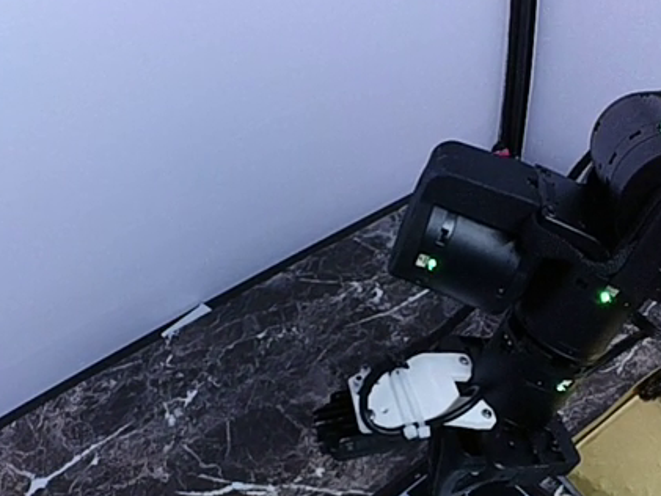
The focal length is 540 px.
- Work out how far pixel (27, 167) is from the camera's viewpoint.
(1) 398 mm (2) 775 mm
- 1
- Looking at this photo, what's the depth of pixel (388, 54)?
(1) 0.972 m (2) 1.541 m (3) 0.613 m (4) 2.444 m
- 3
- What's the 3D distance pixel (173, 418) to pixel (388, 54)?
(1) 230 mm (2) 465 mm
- 2
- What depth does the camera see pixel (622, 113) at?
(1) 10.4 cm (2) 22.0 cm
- 2
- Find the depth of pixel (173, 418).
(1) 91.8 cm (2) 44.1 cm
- 2
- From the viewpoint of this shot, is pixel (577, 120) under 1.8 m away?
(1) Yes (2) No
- 1
